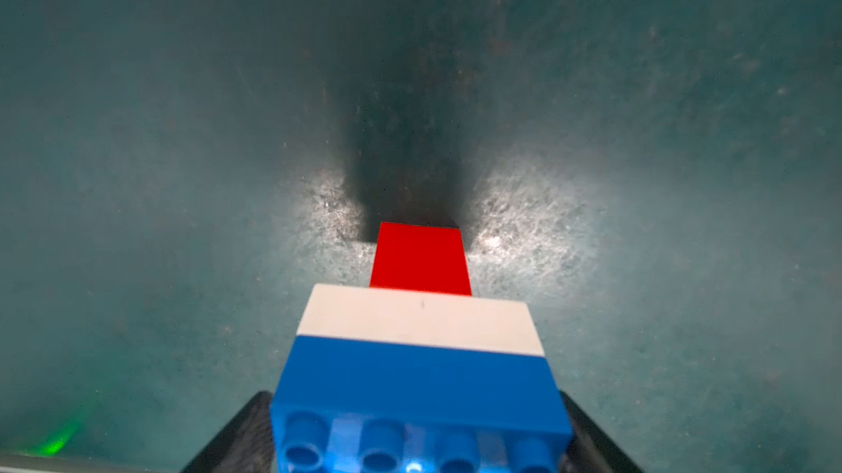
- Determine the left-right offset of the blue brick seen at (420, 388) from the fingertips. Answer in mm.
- Right 2 mm
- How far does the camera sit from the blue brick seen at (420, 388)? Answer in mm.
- 75 mm
